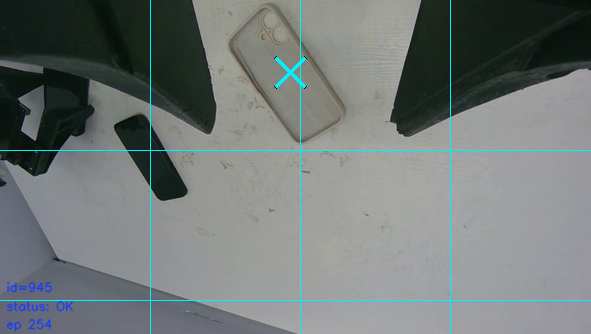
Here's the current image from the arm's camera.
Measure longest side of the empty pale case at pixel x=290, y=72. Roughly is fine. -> About 0.15 meters
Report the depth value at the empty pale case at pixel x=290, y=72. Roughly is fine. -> About 0.34 meters
